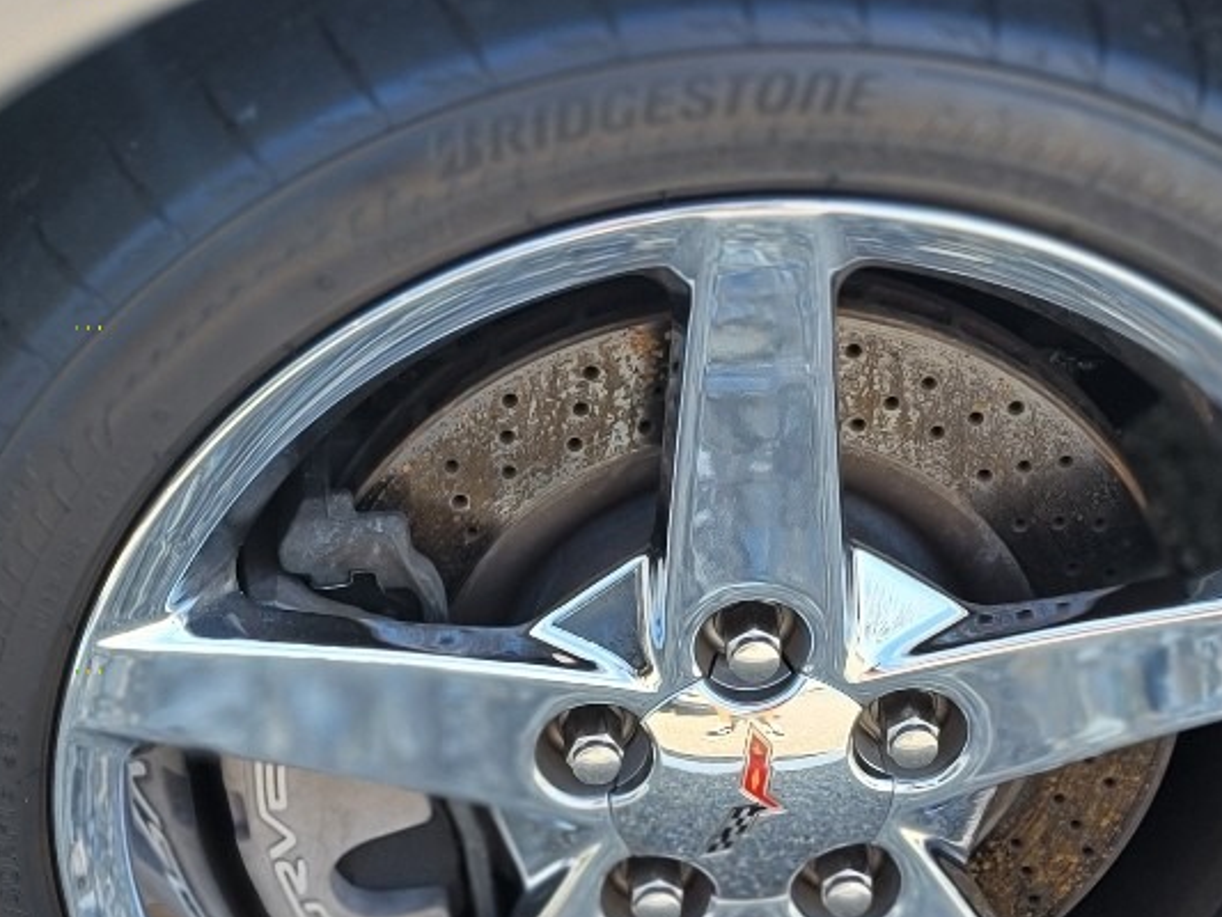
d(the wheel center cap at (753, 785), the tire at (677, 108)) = 0.26 m
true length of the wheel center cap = 0.10 m
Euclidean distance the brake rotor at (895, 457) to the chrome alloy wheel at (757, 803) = 0.14 m
